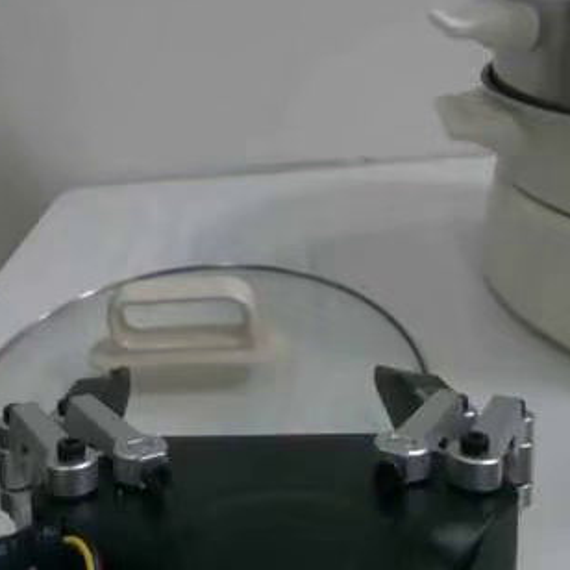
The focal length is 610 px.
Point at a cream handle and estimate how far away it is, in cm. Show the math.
Position in the image: (495, 19)
Edge pixels: (433, 23), (539, 23)
Span in pixels = 539 − 433 = 106 px
Actual span ≈ 5.7 cm
Distance = focal length × actual span / span in pixels = 610 × 5.7 / 106 = 32.8 cm
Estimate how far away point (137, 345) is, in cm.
36.6
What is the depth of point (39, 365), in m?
0.41
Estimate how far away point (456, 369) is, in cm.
36.8
